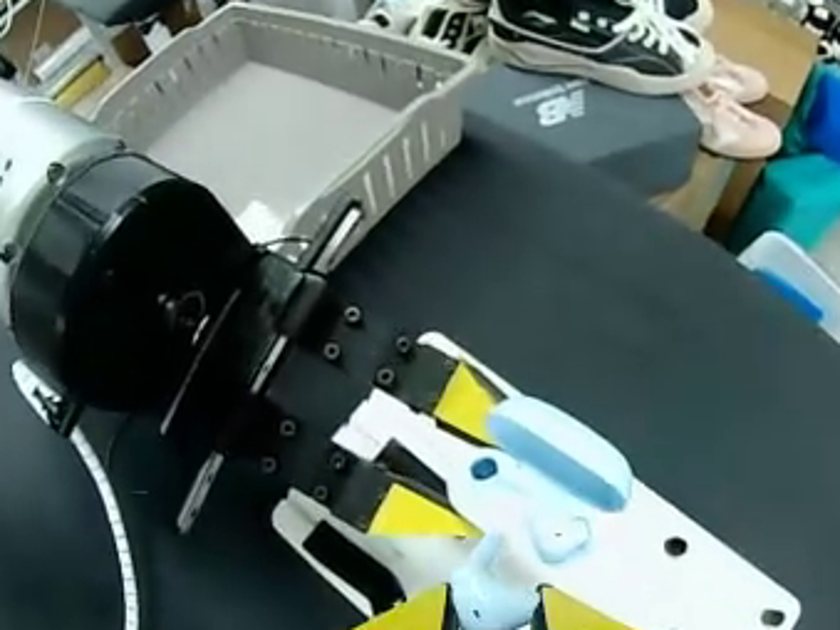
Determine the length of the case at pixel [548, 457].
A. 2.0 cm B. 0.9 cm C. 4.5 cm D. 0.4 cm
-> C
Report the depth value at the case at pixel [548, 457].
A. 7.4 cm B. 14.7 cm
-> B
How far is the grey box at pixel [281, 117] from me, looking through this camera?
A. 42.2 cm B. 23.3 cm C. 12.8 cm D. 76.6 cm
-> A
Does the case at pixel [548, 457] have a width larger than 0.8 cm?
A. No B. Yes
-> B
